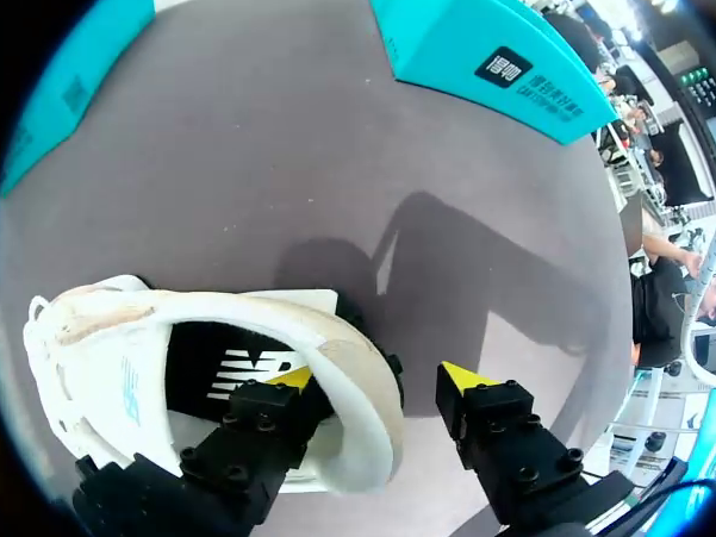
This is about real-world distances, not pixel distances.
The distance of pixel (417, 211) from pixel (231, 176) is about 149 millimetres.
The distance of pixel (331, 83) from pixel (573, 423) is about 566 millimetres.
The distance of pixel (371, 139) from pixel (187, 291) is about 185 millimetres.
From the viewpoint of this photo, pixel (187, 291) is 144 millimetres away.
The depth of pixel (331, 83) minus the depth of pixel (231, 176) comes out to 31 millimetres.
